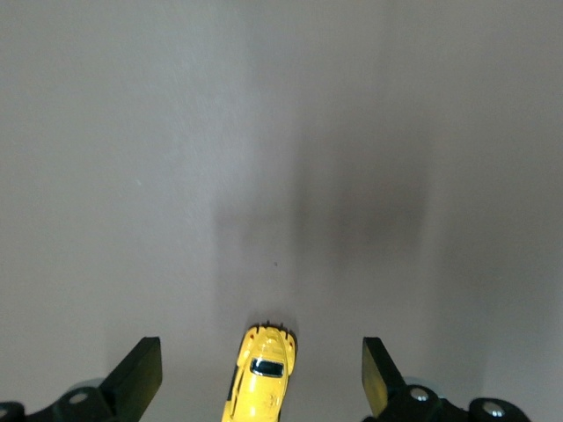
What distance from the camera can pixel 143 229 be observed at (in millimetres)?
267

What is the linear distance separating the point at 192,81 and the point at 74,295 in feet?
0.637

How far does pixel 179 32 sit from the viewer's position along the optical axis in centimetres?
24.5

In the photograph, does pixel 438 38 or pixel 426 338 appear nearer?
pixel 438 38

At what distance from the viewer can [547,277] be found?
11.63 inches

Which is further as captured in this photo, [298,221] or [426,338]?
[426,338]

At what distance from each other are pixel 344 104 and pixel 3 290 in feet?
1.003

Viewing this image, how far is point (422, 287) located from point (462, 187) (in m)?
0.090

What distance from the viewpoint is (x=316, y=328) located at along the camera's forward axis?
0.291m

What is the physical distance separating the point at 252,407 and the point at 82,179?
0.216 meters

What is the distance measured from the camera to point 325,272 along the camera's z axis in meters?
0.282

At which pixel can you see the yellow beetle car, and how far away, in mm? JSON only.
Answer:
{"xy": [260, 387], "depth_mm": 257}

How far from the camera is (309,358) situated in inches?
11.61

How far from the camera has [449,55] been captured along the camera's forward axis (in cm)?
25.9

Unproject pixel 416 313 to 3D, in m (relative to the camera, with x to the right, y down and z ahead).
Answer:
(0.114, 0.085, 0.293)

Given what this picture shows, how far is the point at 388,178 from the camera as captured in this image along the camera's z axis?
27.2cm

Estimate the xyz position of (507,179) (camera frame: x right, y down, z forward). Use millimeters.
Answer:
(184, -29, 278)

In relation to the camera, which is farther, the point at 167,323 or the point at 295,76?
the point at 167,323
